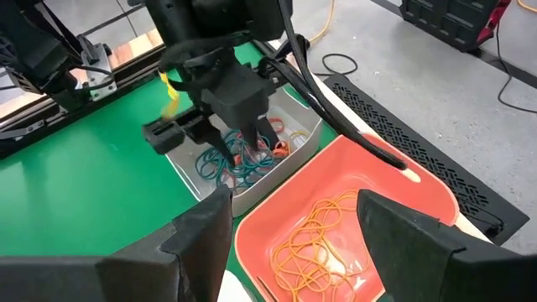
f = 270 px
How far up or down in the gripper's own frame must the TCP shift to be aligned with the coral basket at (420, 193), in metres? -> 0.096 m down
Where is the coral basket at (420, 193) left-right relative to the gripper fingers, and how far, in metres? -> 0.159 m to the right
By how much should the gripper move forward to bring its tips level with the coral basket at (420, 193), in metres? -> 0.176 m
